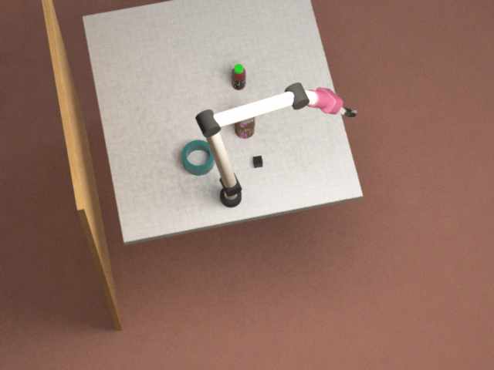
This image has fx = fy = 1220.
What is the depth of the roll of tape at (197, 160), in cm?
404.3
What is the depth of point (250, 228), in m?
4.806
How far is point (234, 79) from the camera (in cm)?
397.8
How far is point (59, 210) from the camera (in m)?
4.831
